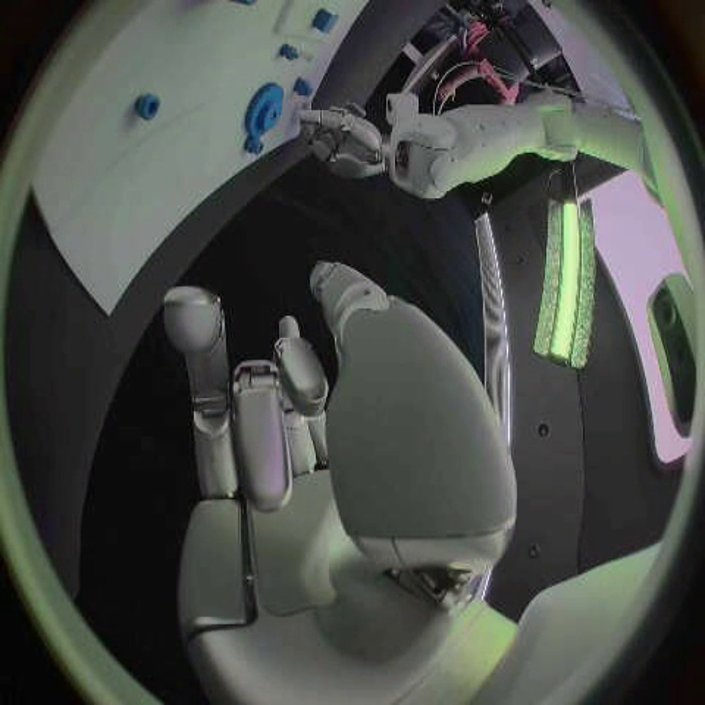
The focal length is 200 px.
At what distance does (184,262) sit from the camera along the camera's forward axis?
0.231 metres

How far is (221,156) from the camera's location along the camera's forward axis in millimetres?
165

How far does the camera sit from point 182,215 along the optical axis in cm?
16.7

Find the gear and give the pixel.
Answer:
[265,107]
